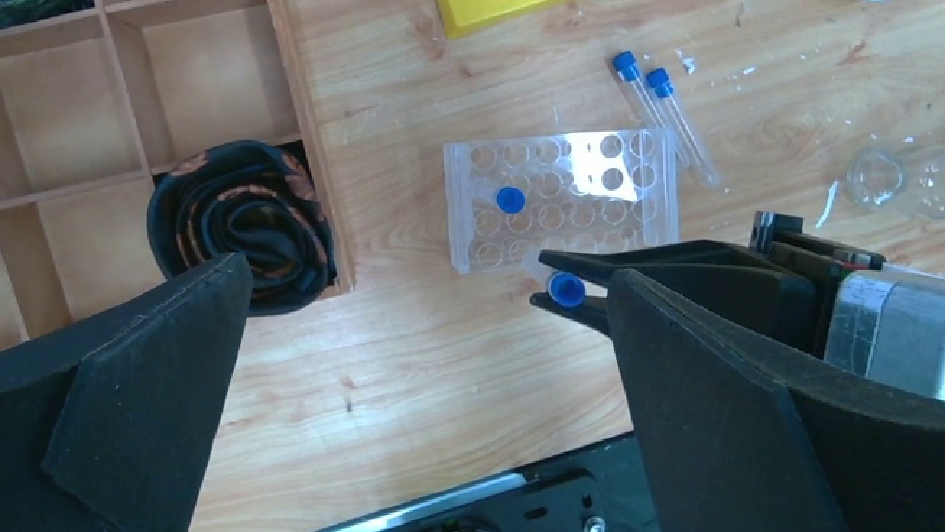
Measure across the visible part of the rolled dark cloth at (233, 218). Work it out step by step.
Actual size ≈ 9.0 cm
Endpoints: (208, 149), (269, 316)
Apparent size = √((269 − 208)² + (316 − 149)²) = 178 px
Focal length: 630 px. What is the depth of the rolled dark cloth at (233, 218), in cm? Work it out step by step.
Distance from the camera = focal length × actual size / apparent size = 630 × 9.0 / 178 = 31.9 cm
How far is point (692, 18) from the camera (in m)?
0.394
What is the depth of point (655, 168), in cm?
38.4
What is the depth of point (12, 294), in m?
0.321
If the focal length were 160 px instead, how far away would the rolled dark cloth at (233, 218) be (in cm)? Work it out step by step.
Distance from the camera = focal length × actual size / apparent size = 160 × 9.0 / 178 = 8.1 cm
